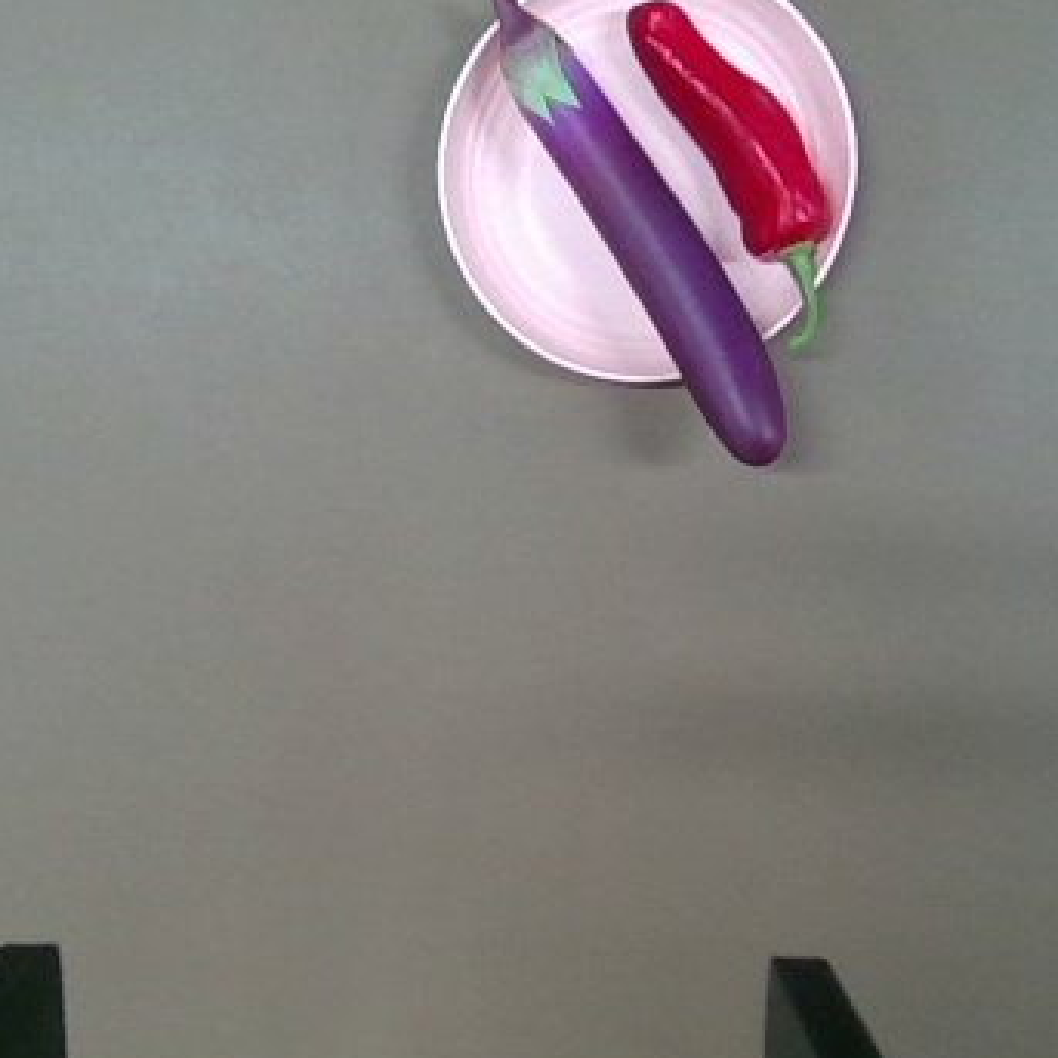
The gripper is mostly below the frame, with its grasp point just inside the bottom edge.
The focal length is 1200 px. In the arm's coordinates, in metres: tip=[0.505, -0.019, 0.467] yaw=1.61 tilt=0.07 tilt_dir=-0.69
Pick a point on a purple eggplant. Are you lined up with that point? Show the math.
Purple eggplant: at (670, 266)
Where the gripper would land: (513, 568)
Offset right in the image ≈ 0.077 m
Offset up in the image ≈ 0.145 m
Image right, in the arm's axes = (cos(yaw), sin(yaw)) = (cos(1.61), sin(1.61)) = (-0.039, 0.999)
Image up, in the arm's axes = (-sin(yaw), cos(yaw)) = (-0.999, -0.039)
Move = offset right × image right + offset up × image up = 0.077 × (-0.039, 0.999) + 0.145 × (-0.999, -0.039) = (-0.148, 0.071) m
Goal = tip + move = (0.505, -0.019) + (-0.148, 0.071) = (0.357, 0.052) m
Length of the move = √((-0.148)² + 0.071²) = 0.164 m
Lined up (within 0.02 m)? 0.164 ≥ 0.02, so no
